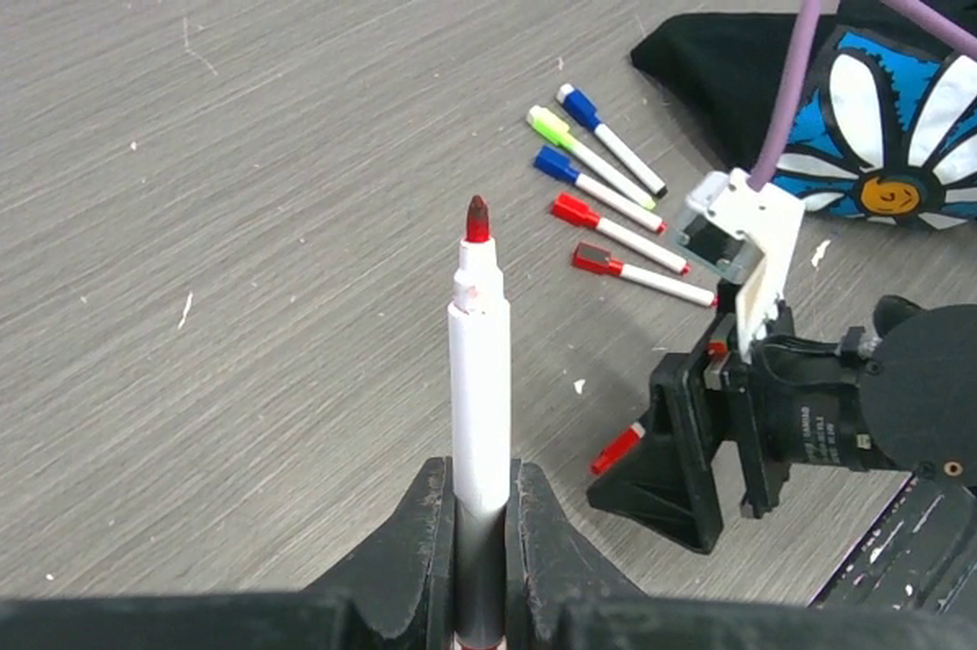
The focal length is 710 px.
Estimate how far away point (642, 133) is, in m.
0.54
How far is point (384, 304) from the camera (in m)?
0.44
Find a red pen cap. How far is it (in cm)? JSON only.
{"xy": [574, 211], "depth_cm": 48.4}
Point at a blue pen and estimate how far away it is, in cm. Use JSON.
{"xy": [574, 98], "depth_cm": 52.0}
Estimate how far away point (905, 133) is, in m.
0.46
